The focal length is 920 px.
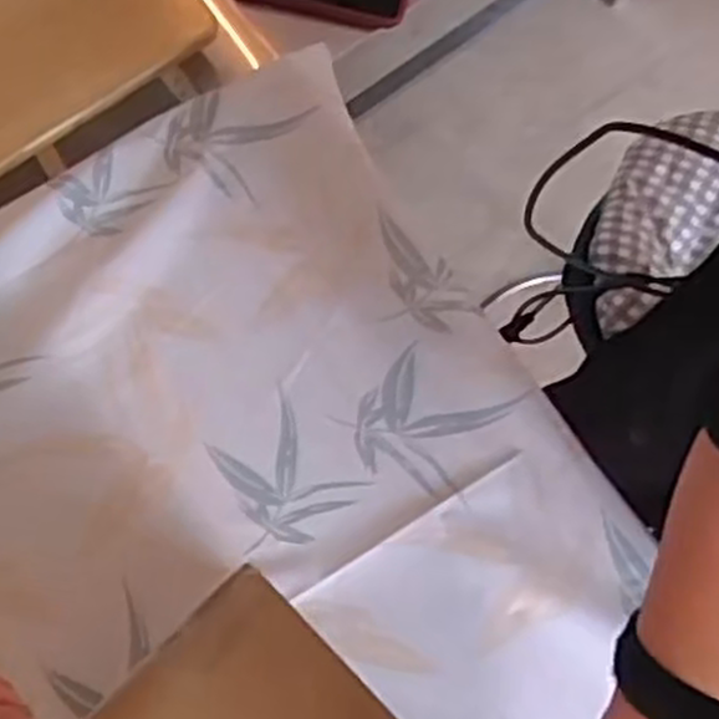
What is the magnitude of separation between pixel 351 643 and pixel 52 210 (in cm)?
41.5

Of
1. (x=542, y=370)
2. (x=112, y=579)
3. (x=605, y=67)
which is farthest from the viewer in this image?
(x=605, y=67)

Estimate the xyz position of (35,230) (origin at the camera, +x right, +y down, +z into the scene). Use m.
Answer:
(-0.268, -0.107, 0.728)

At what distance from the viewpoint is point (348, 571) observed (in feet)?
2.296

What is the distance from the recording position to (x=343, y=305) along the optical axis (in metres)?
0.748

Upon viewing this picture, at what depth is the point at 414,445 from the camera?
733 millimetres

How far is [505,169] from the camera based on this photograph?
1.337 m

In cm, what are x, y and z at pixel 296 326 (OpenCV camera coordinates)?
(-5.2, -2.7, 74.3)

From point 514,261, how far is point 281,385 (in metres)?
0.645

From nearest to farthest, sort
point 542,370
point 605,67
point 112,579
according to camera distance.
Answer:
1. point 112,579
2. point 542,370
3. point 605,67

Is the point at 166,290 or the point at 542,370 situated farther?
the point at 542,370

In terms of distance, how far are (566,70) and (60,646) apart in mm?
1089

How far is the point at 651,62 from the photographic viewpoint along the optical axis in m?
1.410

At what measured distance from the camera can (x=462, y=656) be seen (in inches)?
27.63

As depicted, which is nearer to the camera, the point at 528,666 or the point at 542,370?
the point at 528,666

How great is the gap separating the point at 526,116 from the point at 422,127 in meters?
0.153

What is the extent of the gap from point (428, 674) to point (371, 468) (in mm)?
155

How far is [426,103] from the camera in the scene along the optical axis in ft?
4.362

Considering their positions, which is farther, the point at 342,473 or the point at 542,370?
the point at 542,370

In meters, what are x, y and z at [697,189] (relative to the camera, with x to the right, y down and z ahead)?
(0.284, -0.147, 0.857)

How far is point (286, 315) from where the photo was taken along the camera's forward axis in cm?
74.4

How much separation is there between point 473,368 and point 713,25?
3.074 ft

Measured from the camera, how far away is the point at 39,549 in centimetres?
67.1
